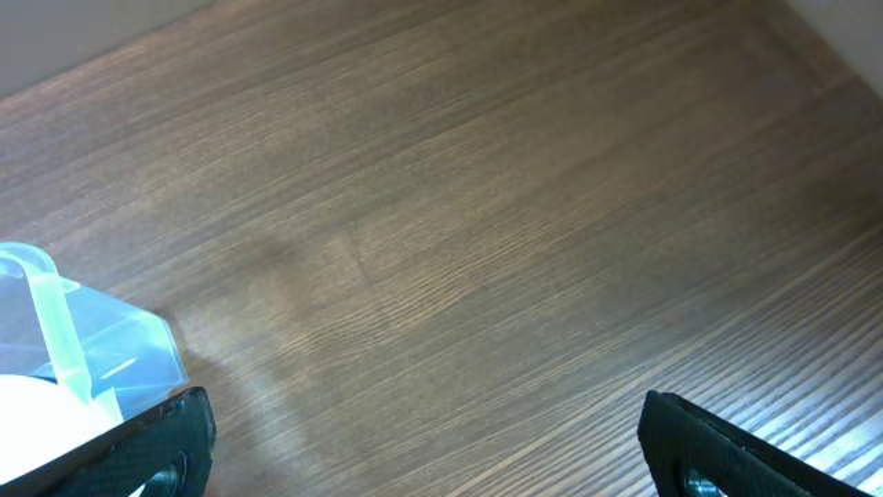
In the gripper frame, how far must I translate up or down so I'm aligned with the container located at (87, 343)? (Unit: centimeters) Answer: Down: 8.6cm
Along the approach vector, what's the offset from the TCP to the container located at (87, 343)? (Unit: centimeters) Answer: 13.7cm
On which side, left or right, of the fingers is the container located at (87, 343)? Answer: Left
